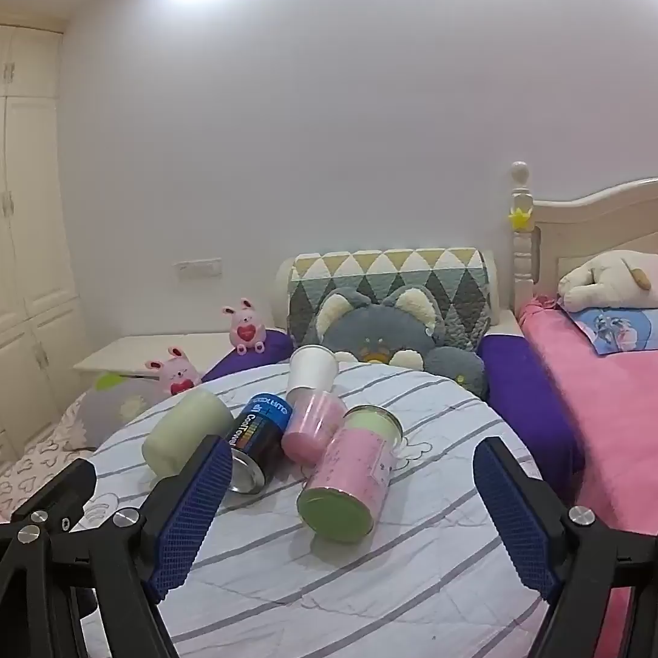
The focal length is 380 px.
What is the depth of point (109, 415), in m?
1.086
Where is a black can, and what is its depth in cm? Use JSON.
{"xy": [254, 439], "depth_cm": 35.3}
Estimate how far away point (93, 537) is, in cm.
6.1
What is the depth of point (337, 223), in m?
1.278
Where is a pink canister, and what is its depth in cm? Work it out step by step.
Position in the image: (318, 411)
Endpoints: (294, 461), (326, 392)
Apparent span = sqrt((326 - 294)^2 + (461 - 392)^2) = 76 px
Real span: about 8.3 cm
Distance from the camera = focal length * real span / apparent span = 380 * 8.3 / 76 = 41.5 cm
